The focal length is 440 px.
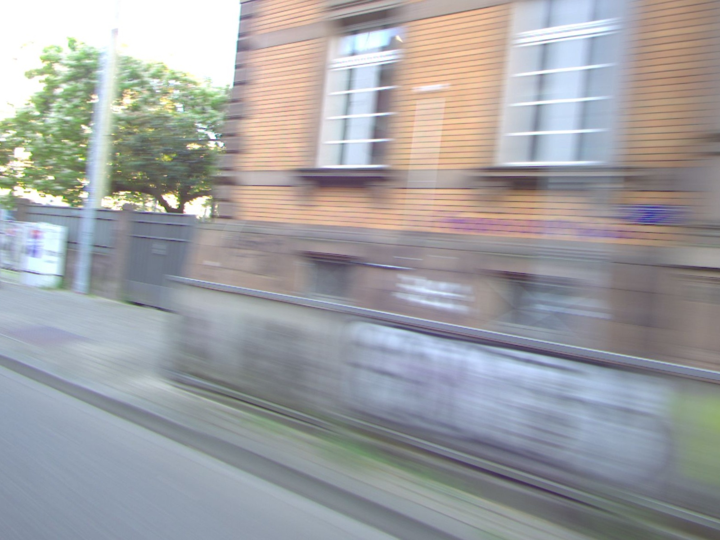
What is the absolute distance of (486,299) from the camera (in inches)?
214

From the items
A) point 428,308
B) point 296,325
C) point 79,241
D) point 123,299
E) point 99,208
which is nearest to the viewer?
point 296,325

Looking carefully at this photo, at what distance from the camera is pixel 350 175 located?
6.64 metres

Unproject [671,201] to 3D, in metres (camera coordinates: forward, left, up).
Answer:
(4.72, -3.41, 0.72)

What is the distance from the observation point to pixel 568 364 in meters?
2.69

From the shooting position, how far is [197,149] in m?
12.3

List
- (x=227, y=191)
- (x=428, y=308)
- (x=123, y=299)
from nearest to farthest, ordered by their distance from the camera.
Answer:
(x=428, y=308), (x=227, y=191), (x=123, y=299)

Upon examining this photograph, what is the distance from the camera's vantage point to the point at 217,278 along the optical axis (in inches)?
313

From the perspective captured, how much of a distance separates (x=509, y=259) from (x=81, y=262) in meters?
9.12

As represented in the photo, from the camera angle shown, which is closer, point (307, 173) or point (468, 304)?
point (468, 304)

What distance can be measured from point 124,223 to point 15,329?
3.25 meters

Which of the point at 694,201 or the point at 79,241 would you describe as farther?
the point at 79,241

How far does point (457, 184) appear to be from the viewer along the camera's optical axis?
599 centimetres

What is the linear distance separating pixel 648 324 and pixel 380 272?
10.9ft

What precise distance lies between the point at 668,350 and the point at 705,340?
40 cm

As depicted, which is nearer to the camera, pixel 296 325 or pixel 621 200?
pixel 296 325

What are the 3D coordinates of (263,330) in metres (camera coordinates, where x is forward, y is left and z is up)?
(3.95, 0.85, -0.51)

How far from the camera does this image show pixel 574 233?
273 cm

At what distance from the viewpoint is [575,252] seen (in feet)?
8.97

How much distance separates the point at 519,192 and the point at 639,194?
132 cm

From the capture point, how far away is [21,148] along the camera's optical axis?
17056 mm

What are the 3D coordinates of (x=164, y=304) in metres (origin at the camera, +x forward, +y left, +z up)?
(8.72, 3.74, -0.65)

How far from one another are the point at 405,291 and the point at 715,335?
3.43m
